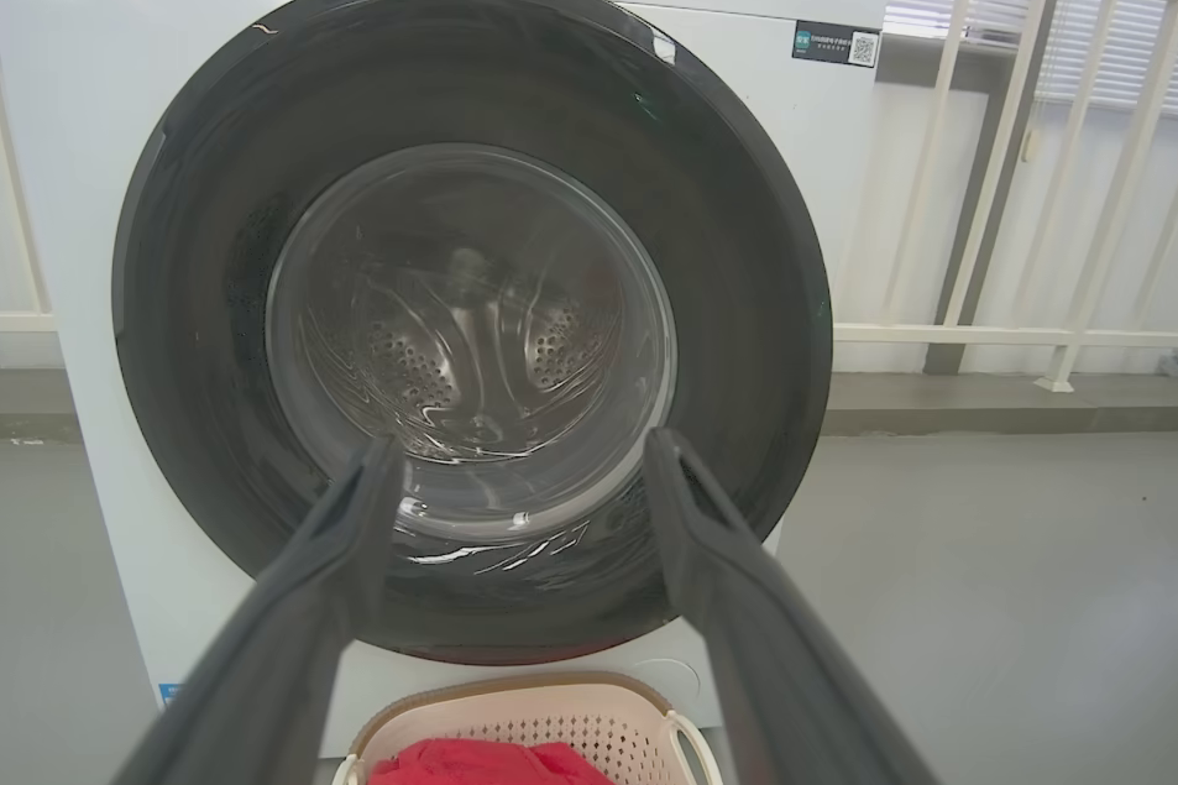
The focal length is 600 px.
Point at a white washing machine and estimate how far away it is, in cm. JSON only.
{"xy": [436, 151], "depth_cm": 41.7}
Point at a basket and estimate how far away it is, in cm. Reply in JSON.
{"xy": [596, 711], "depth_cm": 59.0}
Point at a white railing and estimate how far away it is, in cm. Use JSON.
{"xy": [1073, 334], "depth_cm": 149.2}
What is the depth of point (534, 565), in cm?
50.5
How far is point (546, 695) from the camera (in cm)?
58.2
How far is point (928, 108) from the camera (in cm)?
132.9
